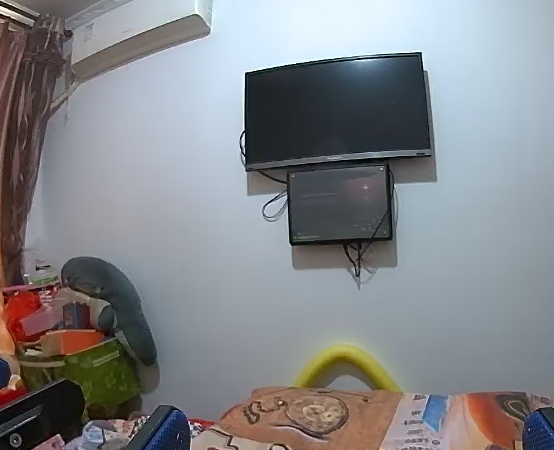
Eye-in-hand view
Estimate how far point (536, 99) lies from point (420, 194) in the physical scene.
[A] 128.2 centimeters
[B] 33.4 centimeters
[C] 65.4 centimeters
[C] 65.4 centimeters
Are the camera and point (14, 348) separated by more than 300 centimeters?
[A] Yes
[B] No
[B] No
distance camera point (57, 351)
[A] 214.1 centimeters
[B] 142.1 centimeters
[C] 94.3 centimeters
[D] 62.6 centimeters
[B] 142.1 centimeters
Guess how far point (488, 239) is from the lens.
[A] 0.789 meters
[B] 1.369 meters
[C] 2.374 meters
[B] 1.369 meters
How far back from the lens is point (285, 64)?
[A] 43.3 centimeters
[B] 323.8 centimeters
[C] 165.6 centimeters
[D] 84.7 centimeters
[C] 165.6 centimeters
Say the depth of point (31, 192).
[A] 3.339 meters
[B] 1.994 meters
[B] 1.994 meters
